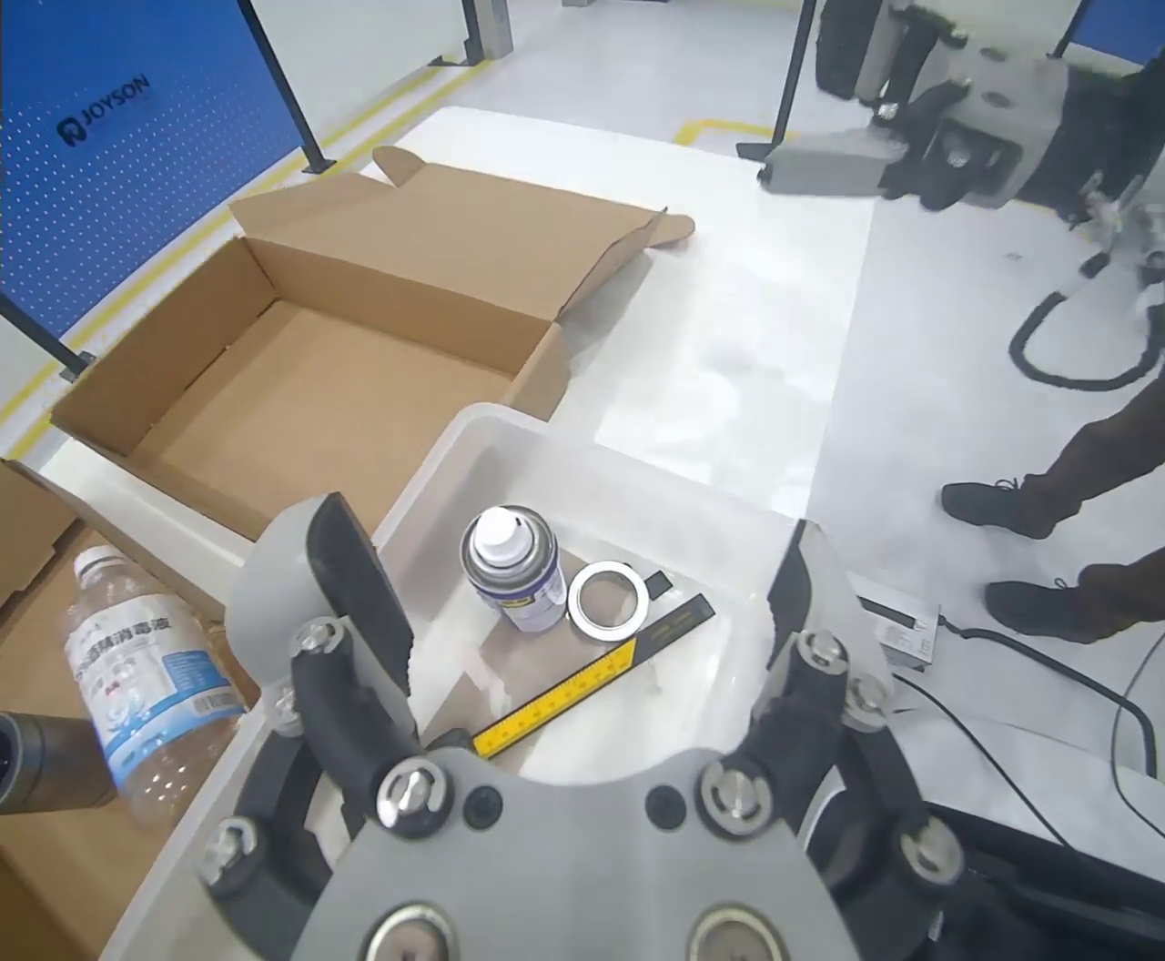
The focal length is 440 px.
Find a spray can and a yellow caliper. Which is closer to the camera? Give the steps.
Spray can: at (511, 570), depth ≈ 18.7 cm
Yellow caliper: at (582, 680), depth ≈ 25.1 cm
Comparison: 18.7 < 25.1
Answer: spray can
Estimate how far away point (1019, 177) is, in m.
0.158
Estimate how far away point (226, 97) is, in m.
1.702
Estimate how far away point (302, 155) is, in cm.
212.0
